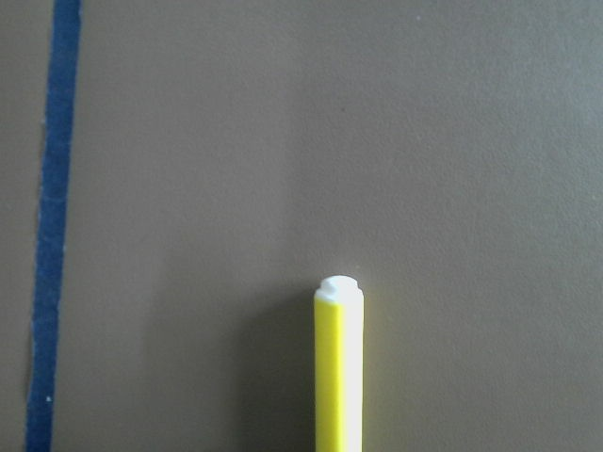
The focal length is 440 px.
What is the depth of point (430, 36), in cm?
14.4
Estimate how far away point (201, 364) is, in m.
0.156
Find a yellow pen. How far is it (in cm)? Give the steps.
Pixel: (337, 298)
Edge pixels: (316, 363), (362, 363)
Span in pixels = 362 - 316 = 46 px
Real span ≈ 1.6 cm
Distance from the camera = focal length * real span / span in pixels = 440 * 1.6 / 46 = 15.3 cm
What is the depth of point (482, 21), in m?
0.143
